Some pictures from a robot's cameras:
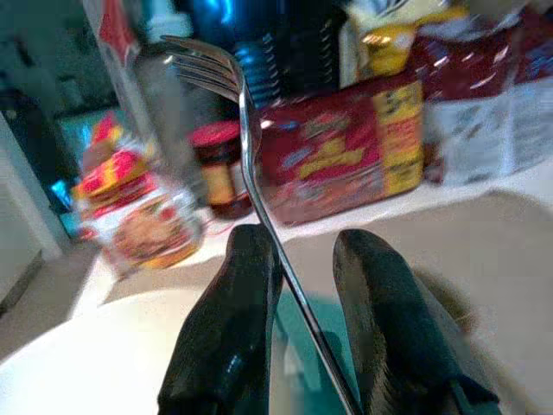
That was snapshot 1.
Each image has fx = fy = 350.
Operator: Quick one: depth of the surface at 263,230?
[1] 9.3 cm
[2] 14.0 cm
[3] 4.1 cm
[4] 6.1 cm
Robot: [1]
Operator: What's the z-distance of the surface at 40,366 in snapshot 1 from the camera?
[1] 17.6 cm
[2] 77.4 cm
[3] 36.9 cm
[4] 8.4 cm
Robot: [1]
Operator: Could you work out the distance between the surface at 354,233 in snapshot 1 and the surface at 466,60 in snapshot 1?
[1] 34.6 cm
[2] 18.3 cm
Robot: [1]
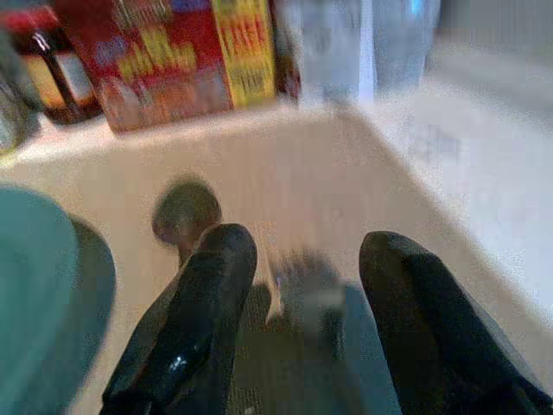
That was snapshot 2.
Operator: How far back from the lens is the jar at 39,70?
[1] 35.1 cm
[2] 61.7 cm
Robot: [1]
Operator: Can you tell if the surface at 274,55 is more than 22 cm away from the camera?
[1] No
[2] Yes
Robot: [2]
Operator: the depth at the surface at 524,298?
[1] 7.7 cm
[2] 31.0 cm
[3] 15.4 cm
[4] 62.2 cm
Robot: [3]
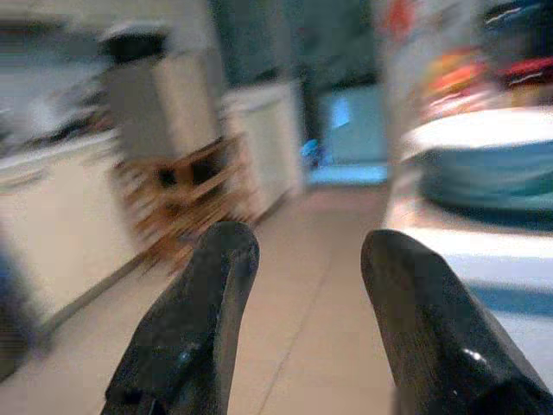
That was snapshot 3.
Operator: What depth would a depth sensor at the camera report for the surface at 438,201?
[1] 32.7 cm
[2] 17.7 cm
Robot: [1]
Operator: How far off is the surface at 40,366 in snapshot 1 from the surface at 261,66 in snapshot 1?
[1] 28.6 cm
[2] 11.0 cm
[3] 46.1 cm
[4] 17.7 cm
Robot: [3]
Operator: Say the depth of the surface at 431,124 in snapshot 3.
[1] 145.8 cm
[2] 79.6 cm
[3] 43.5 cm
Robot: [3]
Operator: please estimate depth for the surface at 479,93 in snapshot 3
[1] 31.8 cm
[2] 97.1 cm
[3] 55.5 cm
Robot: [3]
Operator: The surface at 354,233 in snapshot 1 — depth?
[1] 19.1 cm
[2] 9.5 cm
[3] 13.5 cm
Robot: [2]
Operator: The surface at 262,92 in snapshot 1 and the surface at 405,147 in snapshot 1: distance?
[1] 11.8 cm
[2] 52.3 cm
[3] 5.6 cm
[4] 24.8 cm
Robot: [4]
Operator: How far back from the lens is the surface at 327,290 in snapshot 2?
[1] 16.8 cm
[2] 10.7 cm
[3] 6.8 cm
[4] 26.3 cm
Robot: [1]
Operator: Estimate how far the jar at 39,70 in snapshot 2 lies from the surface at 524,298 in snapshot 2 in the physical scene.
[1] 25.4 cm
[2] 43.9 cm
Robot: [2]
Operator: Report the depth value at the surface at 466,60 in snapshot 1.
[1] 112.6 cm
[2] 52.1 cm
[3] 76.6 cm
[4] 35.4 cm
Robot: [4]
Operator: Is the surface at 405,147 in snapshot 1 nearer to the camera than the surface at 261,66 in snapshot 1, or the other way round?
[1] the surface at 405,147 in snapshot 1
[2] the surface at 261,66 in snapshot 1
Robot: [1]
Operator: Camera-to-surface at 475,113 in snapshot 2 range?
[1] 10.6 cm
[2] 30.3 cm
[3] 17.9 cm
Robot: [2]
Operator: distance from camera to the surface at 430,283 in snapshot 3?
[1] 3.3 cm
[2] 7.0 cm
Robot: [2]
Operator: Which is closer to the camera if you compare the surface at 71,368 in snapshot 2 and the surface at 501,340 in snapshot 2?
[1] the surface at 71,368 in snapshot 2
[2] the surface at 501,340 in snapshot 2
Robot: [2]
